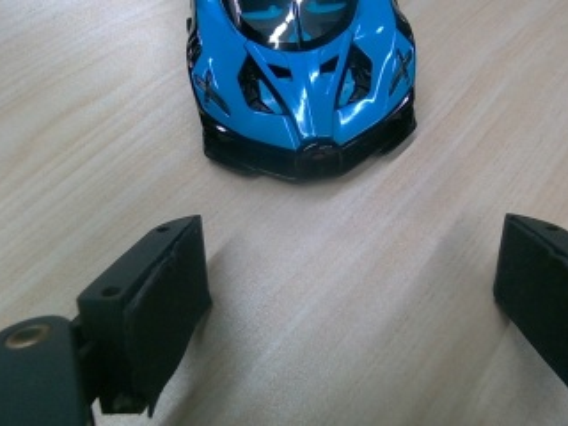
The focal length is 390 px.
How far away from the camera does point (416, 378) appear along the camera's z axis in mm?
91

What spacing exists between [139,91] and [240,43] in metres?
0.046

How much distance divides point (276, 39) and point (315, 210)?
2.03 inches

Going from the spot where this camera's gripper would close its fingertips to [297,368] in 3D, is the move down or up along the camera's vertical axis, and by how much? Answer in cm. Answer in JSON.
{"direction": "down", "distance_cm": 3.1}

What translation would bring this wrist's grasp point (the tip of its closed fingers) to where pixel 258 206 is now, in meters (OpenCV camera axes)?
(-0.026, -0.009, 0.003)

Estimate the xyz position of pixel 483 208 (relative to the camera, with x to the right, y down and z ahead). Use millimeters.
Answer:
(60, -1, 111)

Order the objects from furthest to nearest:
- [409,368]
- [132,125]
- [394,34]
1. [132,125]
2. [394,34]
3. [409,368]

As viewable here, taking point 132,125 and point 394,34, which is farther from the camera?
point 132,125

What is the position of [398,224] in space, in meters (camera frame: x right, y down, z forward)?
(0.033, 0.003, 0.110)

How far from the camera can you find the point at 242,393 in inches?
3.66

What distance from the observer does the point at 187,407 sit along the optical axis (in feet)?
0.304

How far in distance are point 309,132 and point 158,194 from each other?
0.050m

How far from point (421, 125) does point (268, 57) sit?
5.5 centimetres

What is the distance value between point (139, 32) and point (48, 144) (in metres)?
0.057

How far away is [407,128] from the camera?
0.117 metres

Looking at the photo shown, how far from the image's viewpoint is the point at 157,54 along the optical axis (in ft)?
0.486

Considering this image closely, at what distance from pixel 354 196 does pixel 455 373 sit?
0.180 feet

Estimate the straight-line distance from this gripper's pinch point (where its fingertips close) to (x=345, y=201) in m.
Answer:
0.011

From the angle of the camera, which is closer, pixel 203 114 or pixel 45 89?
pixel 203 114

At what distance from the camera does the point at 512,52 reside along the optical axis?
13.9 cm

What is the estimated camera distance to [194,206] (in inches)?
4.60

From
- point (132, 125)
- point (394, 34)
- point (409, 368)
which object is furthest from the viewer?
point (132, 125)

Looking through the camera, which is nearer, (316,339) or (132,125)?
(316,339)

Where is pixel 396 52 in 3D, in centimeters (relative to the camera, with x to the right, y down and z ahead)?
(3.3, -4.8, 11.1)

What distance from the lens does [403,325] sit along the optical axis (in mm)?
97

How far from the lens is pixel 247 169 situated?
4.77 inches

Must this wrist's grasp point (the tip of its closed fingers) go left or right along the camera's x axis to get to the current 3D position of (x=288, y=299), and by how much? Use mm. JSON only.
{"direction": "left", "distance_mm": 17}
